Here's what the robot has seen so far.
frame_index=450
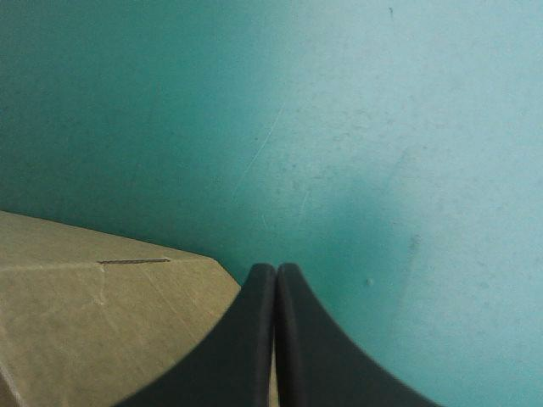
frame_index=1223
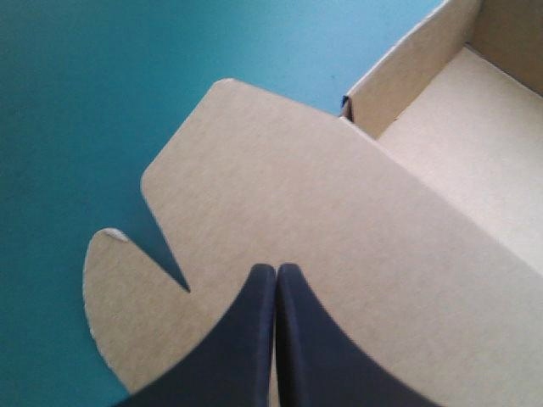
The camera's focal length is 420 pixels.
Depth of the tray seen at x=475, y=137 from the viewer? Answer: 39.9 centimetres
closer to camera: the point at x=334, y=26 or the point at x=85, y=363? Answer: the point at x=85, y=363
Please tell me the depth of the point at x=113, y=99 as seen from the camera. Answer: 43.4 centimetres
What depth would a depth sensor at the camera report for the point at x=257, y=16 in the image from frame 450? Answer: 28.4 centimetres
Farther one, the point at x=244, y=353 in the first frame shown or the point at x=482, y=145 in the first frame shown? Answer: the point at x=482, y=145 in the first frame shown
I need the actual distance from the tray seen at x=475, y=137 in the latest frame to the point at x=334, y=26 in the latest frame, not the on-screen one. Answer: 18.5 centimetres
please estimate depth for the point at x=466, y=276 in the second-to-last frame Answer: 25.7 centimetres
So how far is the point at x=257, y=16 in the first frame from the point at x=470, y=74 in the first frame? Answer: 14.1 centimetres
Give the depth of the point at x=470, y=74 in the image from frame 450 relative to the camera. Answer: 25.8 centimetres
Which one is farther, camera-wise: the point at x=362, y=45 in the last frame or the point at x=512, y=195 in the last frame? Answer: the point at x=362, y=45 in the last frame
